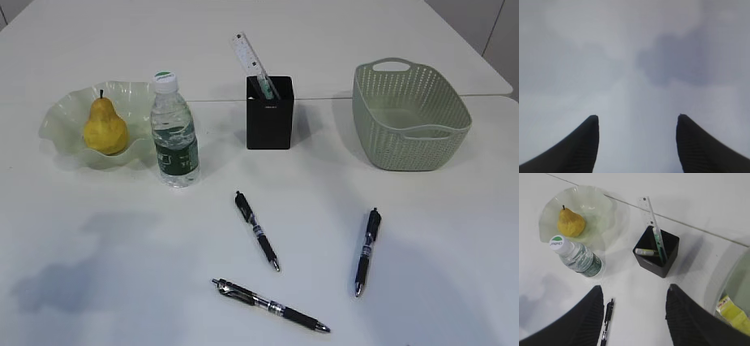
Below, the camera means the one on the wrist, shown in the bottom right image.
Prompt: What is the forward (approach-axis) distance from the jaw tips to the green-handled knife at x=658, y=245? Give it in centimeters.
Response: 26.2

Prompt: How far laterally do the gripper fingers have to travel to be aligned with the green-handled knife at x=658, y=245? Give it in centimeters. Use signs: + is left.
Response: -6.1

